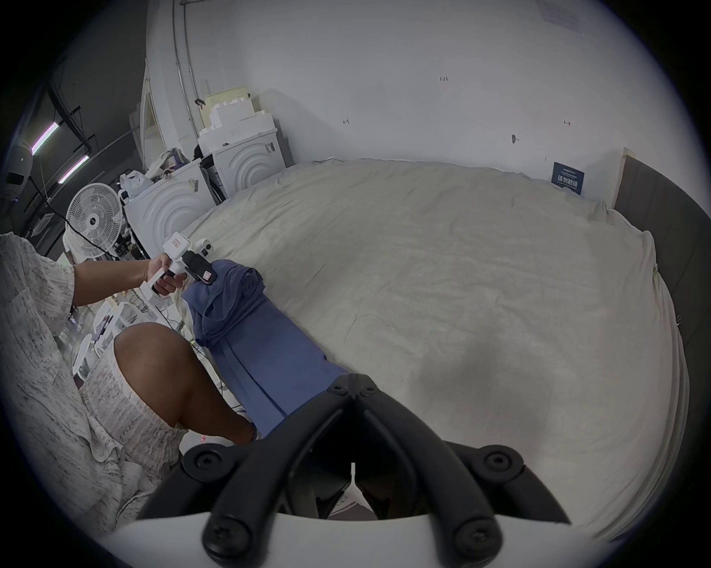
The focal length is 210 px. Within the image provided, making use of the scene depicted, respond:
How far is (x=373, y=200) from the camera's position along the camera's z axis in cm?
59.1

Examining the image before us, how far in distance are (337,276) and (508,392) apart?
0.324 m

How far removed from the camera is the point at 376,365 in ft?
0.821

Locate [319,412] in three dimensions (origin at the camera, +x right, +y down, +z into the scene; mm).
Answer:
(-14, 48, 69)

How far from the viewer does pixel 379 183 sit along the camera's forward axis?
708 mm

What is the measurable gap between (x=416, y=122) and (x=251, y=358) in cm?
122.9

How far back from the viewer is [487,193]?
1.751 feet

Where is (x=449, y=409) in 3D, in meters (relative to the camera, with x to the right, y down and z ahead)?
(0.105, 0.141, 0.193)

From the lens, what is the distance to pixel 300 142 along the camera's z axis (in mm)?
1375

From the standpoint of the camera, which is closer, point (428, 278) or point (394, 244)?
point (428, 278)

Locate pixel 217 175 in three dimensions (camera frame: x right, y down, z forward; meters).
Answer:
(-0.914, -0.719, 1.073)

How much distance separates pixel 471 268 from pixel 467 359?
0.172m

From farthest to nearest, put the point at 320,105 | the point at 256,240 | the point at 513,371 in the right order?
the point at 320,105
the point at 256,240
the point at 513,371

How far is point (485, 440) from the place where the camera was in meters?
0.156

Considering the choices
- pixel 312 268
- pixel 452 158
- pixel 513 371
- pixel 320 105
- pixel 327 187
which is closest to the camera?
pixel 513 371

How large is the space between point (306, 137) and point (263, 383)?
166.3 centimetres

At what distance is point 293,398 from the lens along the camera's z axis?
0.757ft

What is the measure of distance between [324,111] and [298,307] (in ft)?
4.659

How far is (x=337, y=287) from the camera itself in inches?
14.20

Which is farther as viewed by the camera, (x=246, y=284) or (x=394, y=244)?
(x=394, y=244)

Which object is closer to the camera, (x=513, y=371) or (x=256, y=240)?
(x=513, y=371)

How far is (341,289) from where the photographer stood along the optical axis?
0.354m

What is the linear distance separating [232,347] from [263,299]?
4.21 inches
